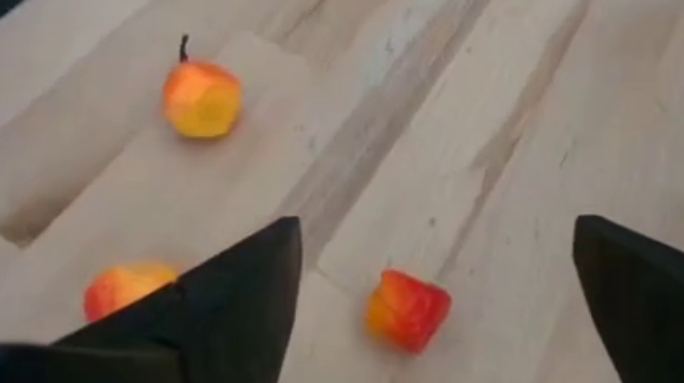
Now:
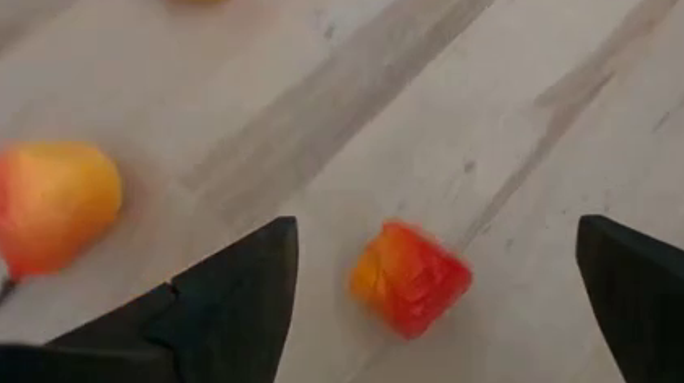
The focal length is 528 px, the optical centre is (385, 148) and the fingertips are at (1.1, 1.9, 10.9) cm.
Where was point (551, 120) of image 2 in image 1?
[484, 179]
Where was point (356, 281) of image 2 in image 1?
[370, 318]
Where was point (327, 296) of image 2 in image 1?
[349, 337]
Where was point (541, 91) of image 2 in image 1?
[473, 158]
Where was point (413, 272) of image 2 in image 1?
[409, 303]
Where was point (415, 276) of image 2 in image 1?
[411, 306]
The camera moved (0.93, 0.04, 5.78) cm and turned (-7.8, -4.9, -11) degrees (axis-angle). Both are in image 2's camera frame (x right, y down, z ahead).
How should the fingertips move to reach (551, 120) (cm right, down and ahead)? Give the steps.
Same point in image 1: (484, 179)
Lens distortion: small
Corrected for the turn = (484, 179) rotated by (7.8, 4.9, 11) degrees = (530, 130)
Disparity in x = 530 - 551 = -21 px
Pixels from centre = 530 - 385 = 145 px
Depth = (focal length * move right - pixels from centre * move ahead) / disparity = (528 * 0.93 - 145 * 5.78) / (-21) = (491.04 - 838.1) / (-21) = -347.06 / (-21) = 16.5 cm
Right of the camera = (x - centre x) * depth / focal length = (551 - 385) * 16.5 / 528 = 5.2 cm
Down from the camera = (y - centre y) * depth / focal length = (120 - 148) * 16.5 / 528 = -0.9 cm
Offset = (right, down, depth) - fingertips = (5.2, -0.9, 16.5) - (1.1, 1.9, 10.9) = (4.1, -2.8, 5.6) cm
If I closed now, would that point be between the fingertips? no
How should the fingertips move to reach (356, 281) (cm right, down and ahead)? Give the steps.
Same point in image 1: (370, 318)
Lens distortion: small
Corrected for the turn = (370, 318) rotated by (7.8, 4.9, 11) degrees = (390, 240)
Disparity in y = 240 - 281 = -41 px
Pixels from centre = 240 - 148 = 92 px
Depth = (focal length * move down - pixels from centre * move ahead) / disparity = (528 * 0.04 - 92 * 5.78) / (-41) = (21.12 - 531.76) / (-41) = -510.64 / (-41) = 12.5 cm
Right of the camera = (x - centre x) * depth / focal length = (356 - 385) * 12.5 / 528 = -0.7 cm
Down from the camera = (y - centre y) * depth / focal length = (281 - 148) * 12.5 / 528 = 3.1 cm
Offset = (right, down, depth) - fingertips = (-0.7, 3.1, 12.5) - (1.1, 1.9, 10.9) = (-1.8, 1.2, 1.6) cm
If I closed now, would that point be between the fingertips? maybe
